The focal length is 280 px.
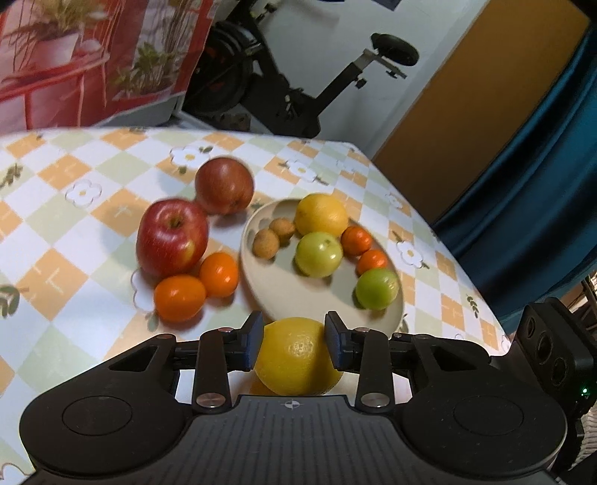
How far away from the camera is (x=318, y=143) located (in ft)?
1.817

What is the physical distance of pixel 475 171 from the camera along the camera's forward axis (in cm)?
74.2

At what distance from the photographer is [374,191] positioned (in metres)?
0.505

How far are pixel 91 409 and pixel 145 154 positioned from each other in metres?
0.342

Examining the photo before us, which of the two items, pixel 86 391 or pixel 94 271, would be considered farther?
pixel 94 271

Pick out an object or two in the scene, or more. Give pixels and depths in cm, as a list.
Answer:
- desk [56, 231]: 19.4 cm
- red apple [172, 237]: 19.3 cm
- yellow citrus [297, 358]: 14.1 cm

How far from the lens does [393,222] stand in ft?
1.509

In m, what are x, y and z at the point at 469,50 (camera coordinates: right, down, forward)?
(0.512, -0.583, 0.524)

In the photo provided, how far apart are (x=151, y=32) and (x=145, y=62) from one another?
0.385 ft

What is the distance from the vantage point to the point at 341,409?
5.9 centimetres

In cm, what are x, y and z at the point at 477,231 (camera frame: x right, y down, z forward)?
(58.5, -6.8, 74.4)

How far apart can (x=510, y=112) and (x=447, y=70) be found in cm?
23.8

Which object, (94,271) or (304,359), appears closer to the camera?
(304,359)

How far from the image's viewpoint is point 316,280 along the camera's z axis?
0.297 meters

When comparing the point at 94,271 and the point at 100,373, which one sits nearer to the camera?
the point at 100,373

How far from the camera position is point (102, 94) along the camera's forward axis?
631 mm

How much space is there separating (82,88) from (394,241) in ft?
2.983

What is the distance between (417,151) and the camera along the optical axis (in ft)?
2.583
